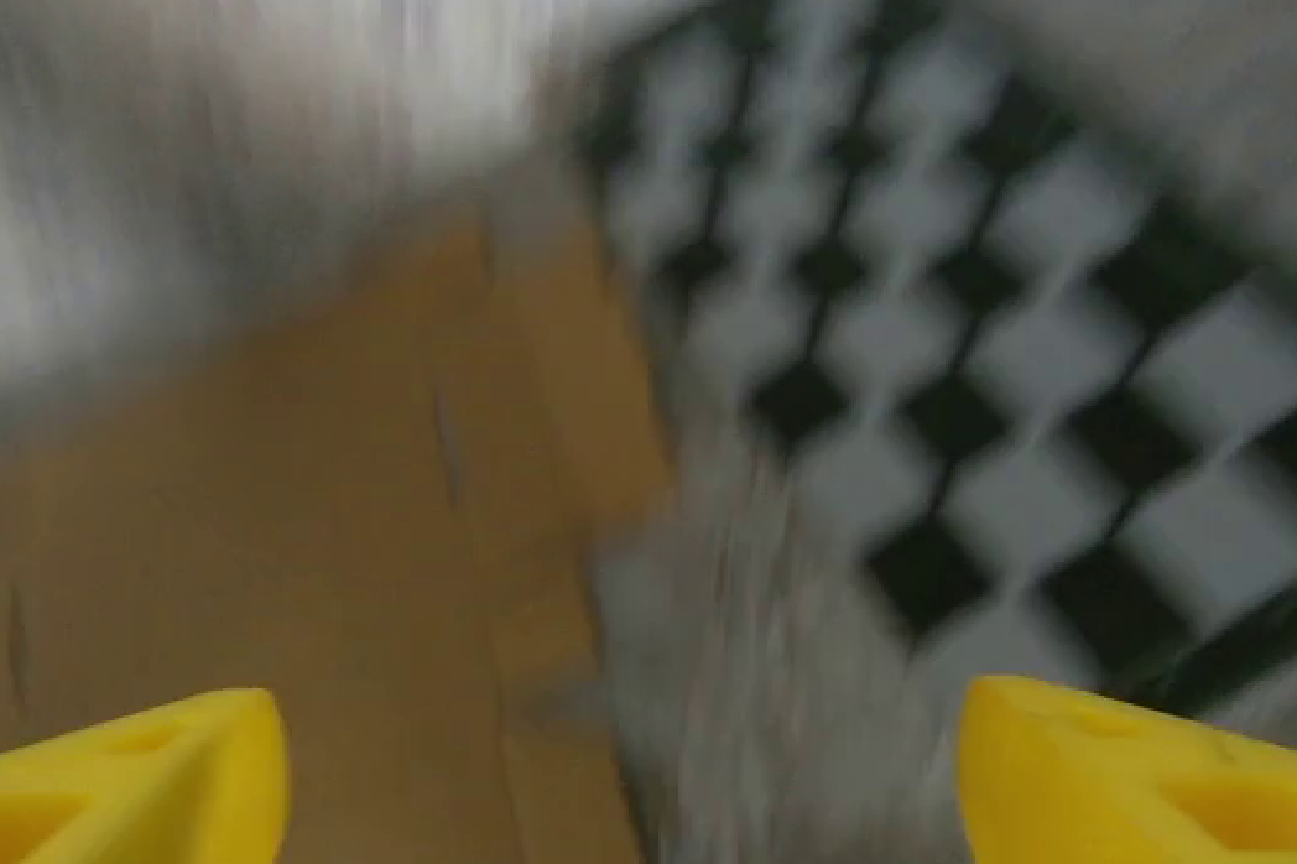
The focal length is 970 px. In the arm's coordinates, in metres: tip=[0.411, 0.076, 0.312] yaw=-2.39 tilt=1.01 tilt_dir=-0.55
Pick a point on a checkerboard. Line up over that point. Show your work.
Checkerboard: at (981, 340)
Going straight down, the gripper lands at: (956, 847)
Error right in the image: about 0.042 m
Error up in the image: about 0.163 m
Image right, in the arm's axes = (cos(yaw), sin(yaw)) = (cos(-2.39), sin(-2.39)) = (-0.731, -0.683)
Image up, in the arm's axes = (-sin(yaw), cos(yaw)) = (0.683, -0.731)
Move = error right * image right + error up * image up = 0.042 * (-0.731, -0.683) + 0.163 * (0.683, -0.731) = (0.081, -0.148) m
New position = tip + move = (0.411, 0.076) + (0.081, -0.148) = (0.492, -0.072) m
Length of the move = sqrt(0.081^2 + (-0.148)^2) = 0.169 m
Lined up before moving (within 0.02 m)? 0.169 >= 0.02, so no
